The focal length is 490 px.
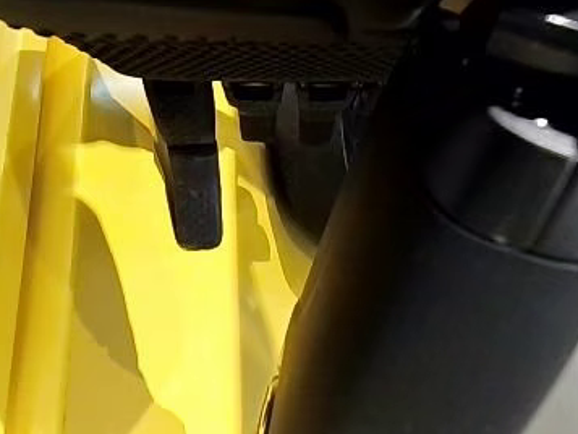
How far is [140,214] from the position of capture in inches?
6.19

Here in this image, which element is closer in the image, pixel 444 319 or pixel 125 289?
pixel 444 319

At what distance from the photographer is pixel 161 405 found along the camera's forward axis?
6.20 inches

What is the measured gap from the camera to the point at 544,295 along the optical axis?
0.055 m

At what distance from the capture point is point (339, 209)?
0.071 m

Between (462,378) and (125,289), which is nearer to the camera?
(462,378)

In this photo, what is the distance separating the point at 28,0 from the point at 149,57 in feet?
0.071

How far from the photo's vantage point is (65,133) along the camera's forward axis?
139 mm

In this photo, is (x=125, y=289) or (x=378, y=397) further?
(x=125, y=289)

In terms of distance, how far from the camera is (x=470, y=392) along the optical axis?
2.57 inches

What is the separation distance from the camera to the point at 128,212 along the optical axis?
0.153 m

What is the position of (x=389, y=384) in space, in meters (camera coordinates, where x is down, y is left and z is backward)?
(0.023, -0.014, -0.070)

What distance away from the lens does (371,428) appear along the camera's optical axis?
7.5cm

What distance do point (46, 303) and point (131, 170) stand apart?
1.84 inches

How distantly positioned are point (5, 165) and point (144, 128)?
0.150ft

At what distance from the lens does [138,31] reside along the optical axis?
0.067m

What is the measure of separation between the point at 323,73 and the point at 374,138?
2.1 cm

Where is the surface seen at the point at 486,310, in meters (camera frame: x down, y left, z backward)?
(0.011, -0.023, -0.058)

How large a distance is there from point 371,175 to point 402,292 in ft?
0.050

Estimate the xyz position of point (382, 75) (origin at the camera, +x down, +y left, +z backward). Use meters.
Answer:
(-0.023, -0.015, -0.077)
